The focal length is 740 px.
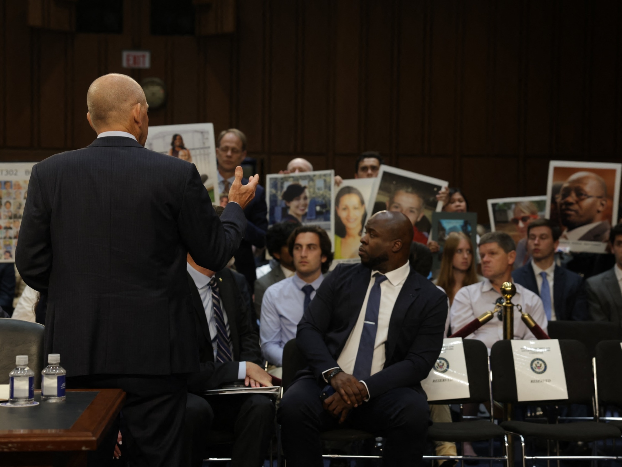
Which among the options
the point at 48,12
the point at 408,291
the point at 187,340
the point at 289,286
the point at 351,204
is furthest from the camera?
the point at 48,12

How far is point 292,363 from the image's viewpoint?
159 inches

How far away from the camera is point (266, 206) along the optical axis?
19.4ft

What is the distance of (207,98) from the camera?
354 inches

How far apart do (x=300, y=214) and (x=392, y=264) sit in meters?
1.71

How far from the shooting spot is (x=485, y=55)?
9121 millimetres

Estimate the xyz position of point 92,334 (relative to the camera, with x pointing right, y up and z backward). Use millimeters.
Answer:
(-688, -318, -2315)

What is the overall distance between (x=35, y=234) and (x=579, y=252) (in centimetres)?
524

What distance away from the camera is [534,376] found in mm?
4178

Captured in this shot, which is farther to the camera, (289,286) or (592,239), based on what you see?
(592,239)

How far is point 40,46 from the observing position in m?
8.69

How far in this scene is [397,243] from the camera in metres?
3.94

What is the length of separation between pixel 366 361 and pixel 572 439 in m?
1.15

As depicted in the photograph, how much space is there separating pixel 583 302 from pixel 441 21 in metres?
4.90

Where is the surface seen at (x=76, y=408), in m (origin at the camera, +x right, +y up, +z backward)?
(-0.64, -0.48, -2.00)

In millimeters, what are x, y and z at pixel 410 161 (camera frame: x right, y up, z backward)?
(1228, 894, -9143)

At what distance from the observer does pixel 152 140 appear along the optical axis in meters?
5.72

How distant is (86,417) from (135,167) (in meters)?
0.82

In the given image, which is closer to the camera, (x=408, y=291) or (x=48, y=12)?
(x=408, y=291)

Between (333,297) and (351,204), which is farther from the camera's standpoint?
(351,204)

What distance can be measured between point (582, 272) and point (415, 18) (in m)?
4.04

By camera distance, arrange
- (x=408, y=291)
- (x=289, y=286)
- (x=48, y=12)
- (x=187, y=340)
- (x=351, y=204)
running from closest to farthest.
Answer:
1. (x=187, y=340)
2. (x=408, y=291)
3. (x=289, y=286)
4. (x=351, y=204)
5. (x=48, y=12)

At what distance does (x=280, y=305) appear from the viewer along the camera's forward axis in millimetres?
4590
